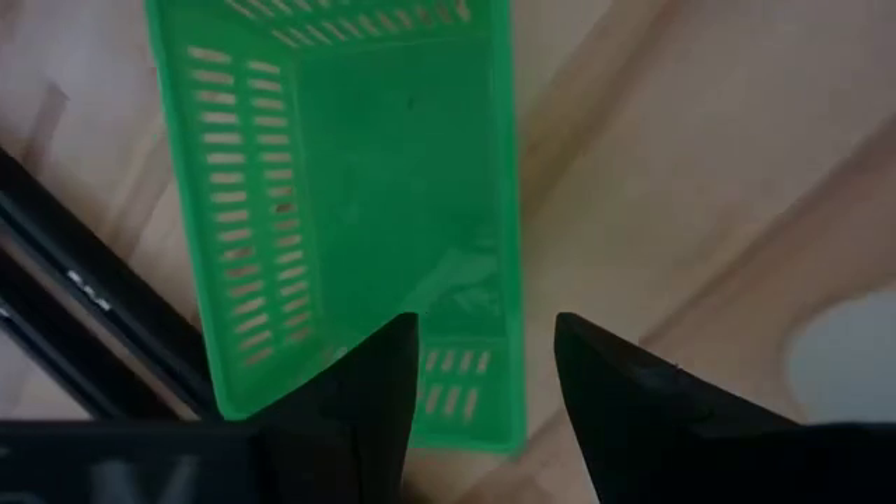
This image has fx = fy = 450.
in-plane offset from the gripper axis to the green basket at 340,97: left by 5.6 cm; up by 5.4 cm
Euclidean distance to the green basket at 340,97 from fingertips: 12.7 cm
